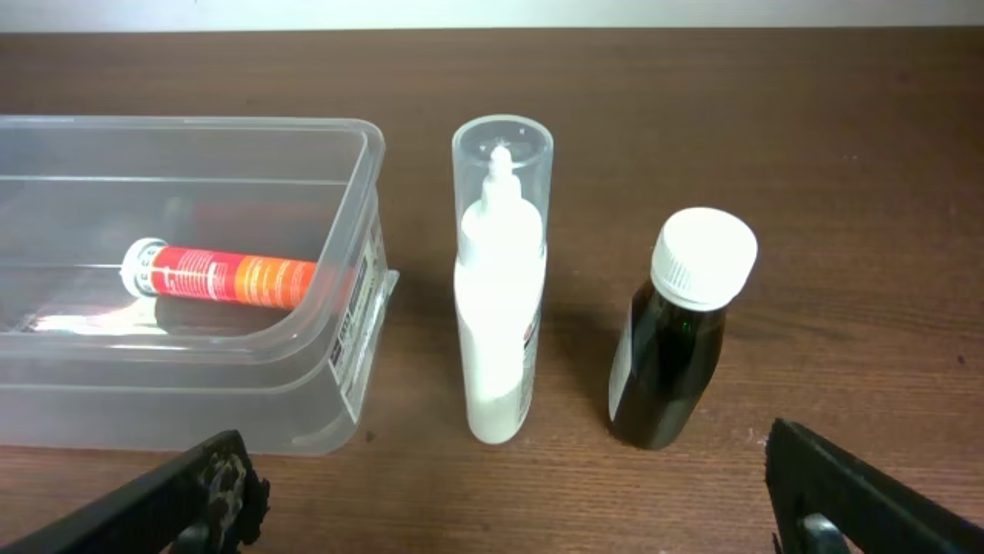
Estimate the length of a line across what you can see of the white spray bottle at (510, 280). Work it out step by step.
Physical size ≈ 2.9 cm
Edges: (455, 280), (543, 280)
Size in pixels = 543 − 455 = 88 px
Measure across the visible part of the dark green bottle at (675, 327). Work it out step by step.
Physical size ≈ 3.3 cm
Edges: (630, 311), (721, 344)
Size in pixels = √((721 − 630)² + (344 − 311)²) = 97 px
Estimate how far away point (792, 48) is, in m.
0.514
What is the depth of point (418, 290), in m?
0.294
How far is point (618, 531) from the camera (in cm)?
20.2
